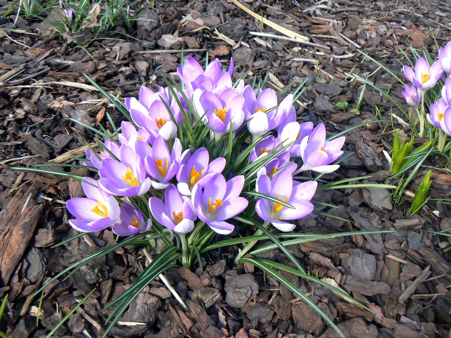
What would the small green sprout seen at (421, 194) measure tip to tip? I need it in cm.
4.5 centimetres
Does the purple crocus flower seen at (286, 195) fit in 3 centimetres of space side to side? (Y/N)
N
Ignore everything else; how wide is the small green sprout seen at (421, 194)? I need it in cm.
1.4 centimetres
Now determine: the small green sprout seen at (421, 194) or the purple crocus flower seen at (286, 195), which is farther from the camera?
the small green sprout
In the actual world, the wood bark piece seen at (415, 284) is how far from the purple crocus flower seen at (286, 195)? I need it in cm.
15.0 centimetres
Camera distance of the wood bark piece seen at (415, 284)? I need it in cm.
40.4 centimetres
